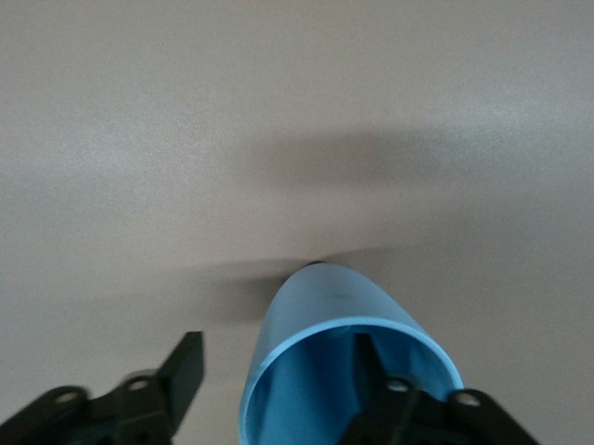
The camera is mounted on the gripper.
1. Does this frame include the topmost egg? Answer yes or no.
No.
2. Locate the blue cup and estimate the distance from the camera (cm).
(325, 343), 20.7 centimeters
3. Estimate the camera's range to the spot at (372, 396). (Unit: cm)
11.3 centimeters.
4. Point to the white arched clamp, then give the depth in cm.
White arched clamp not visible.
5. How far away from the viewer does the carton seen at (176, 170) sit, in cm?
Not in view.
